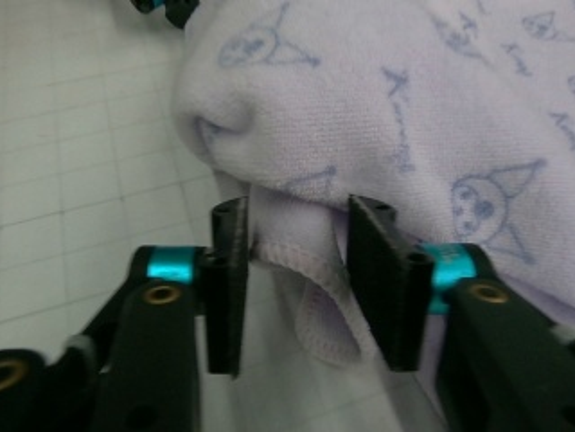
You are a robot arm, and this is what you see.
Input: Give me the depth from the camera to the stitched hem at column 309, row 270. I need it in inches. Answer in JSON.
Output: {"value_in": 4.0}
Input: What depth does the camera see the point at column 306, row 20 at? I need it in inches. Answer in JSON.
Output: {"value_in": 4.8}
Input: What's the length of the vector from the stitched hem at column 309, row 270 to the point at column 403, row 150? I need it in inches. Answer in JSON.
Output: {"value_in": 1.6}
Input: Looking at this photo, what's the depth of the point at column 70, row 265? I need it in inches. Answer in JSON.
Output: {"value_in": 5.3}
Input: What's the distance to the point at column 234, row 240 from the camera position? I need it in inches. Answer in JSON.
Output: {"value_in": 3.3}
